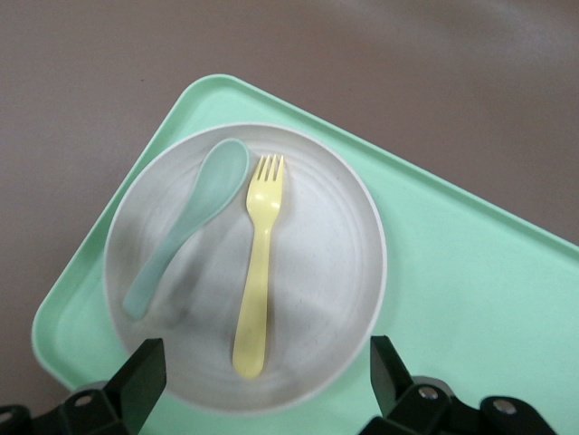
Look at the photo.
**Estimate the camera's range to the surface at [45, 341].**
26.0 centimeters

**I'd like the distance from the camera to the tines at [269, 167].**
26.0 centimeters

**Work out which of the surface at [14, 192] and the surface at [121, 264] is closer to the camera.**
the surface at [121, 264]

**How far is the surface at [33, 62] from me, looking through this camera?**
33.1 centimeters

